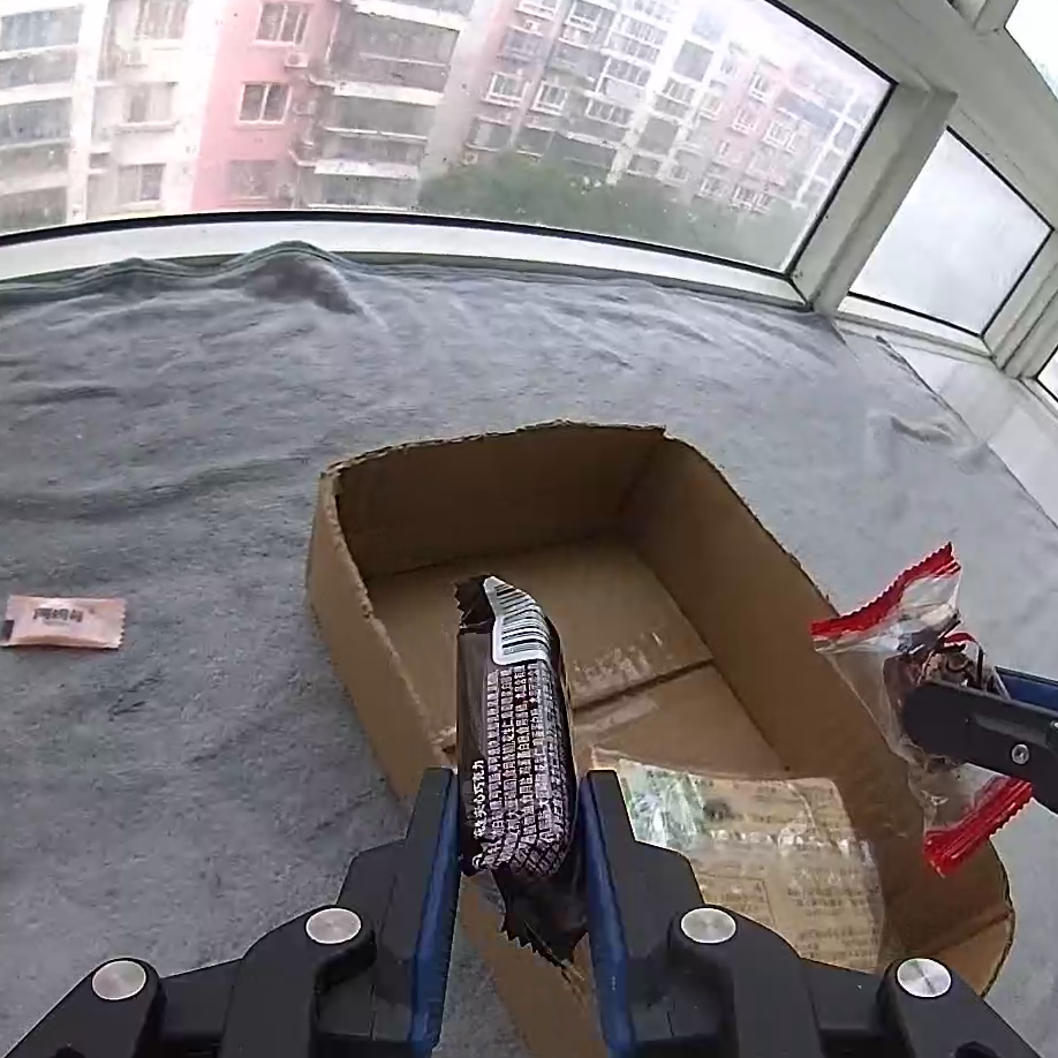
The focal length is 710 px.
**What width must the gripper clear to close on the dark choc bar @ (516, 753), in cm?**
1.9

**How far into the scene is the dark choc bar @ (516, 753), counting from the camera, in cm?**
11.4

